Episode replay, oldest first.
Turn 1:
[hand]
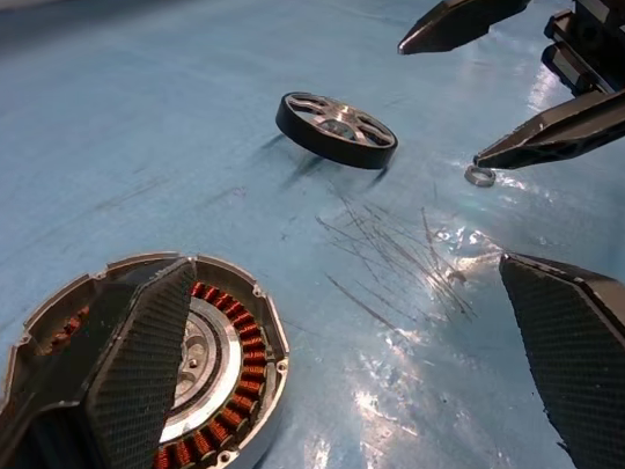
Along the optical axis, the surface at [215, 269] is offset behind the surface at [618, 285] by 10.7 centimeters.
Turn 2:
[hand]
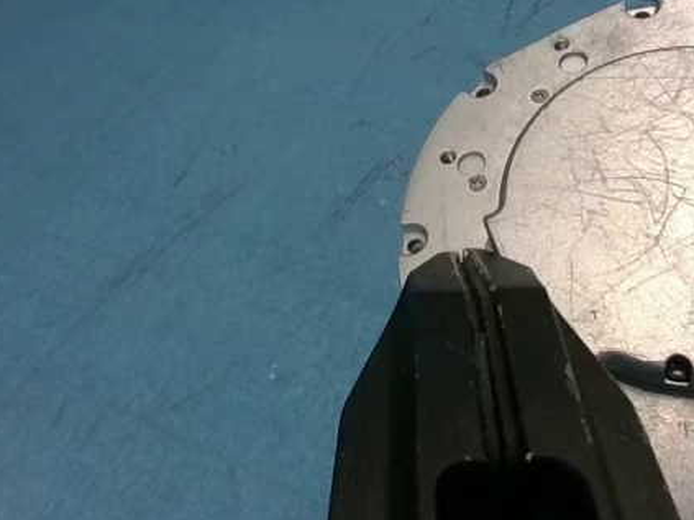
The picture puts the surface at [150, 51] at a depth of 26.1 centimeters.
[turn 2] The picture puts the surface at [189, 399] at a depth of 15.0 centimeters.
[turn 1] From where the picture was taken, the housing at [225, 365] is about 15.7 centimeters away.
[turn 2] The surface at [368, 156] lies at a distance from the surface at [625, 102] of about 8.0 centimeters.
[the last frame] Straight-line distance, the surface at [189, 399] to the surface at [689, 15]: 13.6 centimeters.
